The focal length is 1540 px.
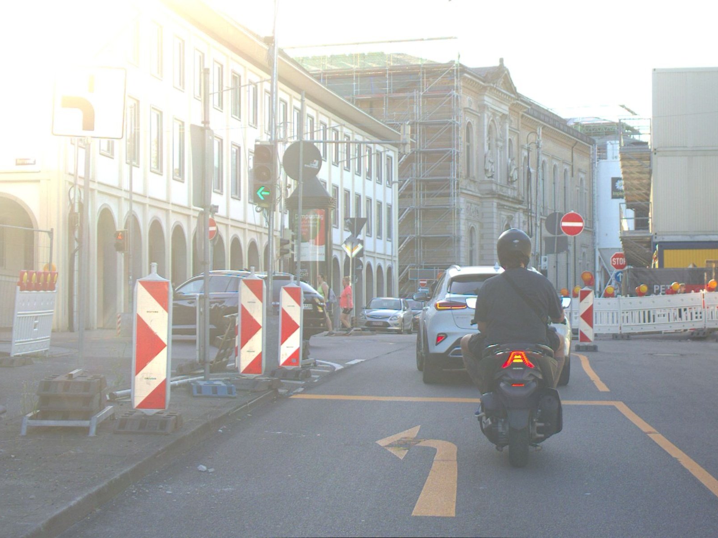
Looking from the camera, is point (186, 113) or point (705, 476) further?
point (186, 113)

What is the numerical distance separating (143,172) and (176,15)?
6.67 m

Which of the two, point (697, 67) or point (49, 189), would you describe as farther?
point (697, 67)

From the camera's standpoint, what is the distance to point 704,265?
48.2m

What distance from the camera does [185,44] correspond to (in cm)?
5321

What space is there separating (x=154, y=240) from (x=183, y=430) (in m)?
38.5

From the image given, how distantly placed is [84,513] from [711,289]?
36836mm

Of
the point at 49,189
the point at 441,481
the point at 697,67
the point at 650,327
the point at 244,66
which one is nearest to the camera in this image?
the point at 441,481

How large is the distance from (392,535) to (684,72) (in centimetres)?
4487

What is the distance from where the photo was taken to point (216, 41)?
57352 millimetres

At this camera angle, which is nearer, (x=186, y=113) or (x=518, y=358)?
(x=518, y=358)

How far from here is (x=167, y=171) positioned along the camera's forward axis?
5126cm

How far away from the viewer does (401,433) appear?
13355 millimetres

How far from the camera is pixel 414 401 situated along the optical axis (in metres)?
16.6

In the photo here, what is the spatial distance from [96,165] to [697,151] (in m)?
20.0

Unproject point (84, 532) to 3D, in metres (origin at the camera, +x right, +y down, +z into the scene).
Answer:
(-1.48, 1.41, 8.33)

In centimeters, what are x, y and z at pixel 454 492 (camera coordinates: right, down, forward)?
(62, 146, 1009)

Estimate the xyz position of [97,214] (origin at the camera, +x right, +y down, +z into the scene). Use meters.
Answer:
(-7.61, -1.56, 44.84)

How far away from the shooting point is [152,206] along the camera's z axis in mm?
49905

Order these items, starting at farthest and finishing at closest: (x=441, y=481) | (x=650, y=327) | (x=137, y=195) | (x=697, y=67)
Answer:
(x=697, y=67)
(x=137, y=195)
(x=650, y=327)
(x=441, y=481)

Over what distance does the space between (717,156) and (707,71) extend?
9.27 ft

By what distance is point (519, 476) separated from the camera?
10718 mm

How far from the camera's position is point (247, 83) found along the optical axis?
6274 centimetres
